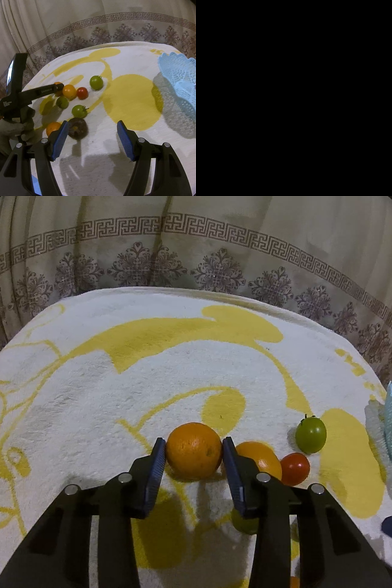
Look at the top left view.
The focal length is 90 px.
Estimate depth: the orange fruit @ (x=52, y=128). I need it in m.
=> Roughly 0.153 meters.
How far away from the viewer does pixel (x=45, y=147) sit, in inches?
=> Roughly 2.4 inches.
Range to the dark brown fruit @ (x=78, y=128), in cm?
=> Roughly 15.2 centimeters.
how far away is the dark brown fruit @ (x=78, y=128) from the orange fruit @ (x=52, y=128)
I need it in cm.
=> Roughly 5.1 centimeters.
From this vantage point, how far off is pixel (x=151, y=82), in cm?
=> Roughly 19.8 centimeters.
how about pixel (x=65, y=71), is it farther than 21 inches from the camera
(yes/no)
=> No.
